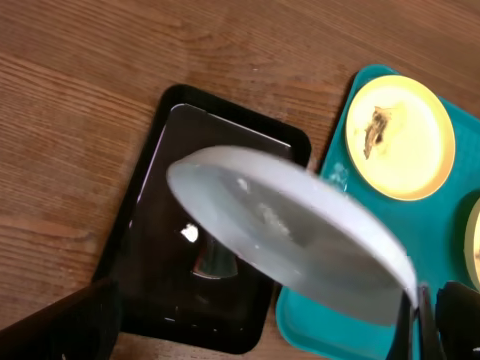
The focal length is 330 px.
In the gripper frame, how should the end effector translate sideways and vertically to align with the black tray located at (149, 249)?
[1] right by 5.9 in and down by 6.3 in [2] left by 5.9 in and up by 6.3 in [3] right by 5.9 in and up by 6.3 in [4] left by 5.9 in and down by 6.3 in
[4] left by 5.9 in and down by 6.3 in
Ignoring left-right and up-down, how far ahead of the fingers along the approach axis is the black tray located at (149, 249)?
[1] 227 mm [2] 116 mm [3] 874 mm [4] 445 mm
[1] 227 mm
